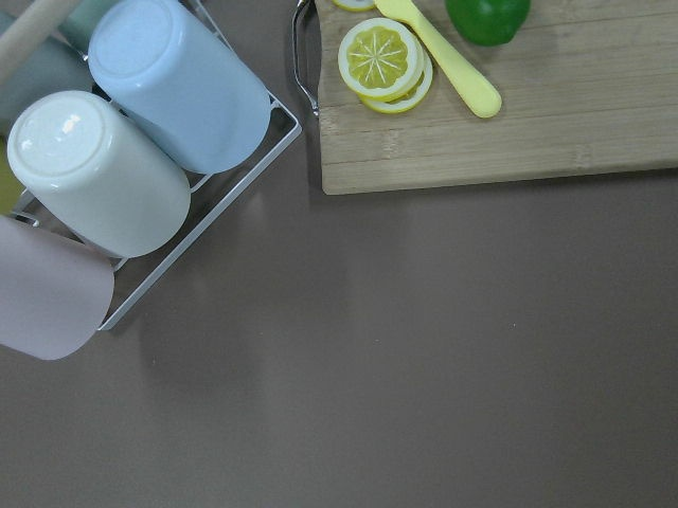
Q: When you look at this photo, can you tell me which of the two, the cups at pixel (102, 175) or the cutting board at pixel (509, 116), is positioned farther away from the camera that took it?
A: The cutting board.
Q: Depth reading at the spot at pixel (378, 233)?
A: 377 mm.
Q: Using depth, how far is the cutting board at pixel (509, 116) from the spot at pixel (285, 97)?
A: 174 mm.
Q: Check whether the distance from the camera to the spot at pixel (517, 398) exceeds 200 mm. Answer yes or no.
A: Yes.
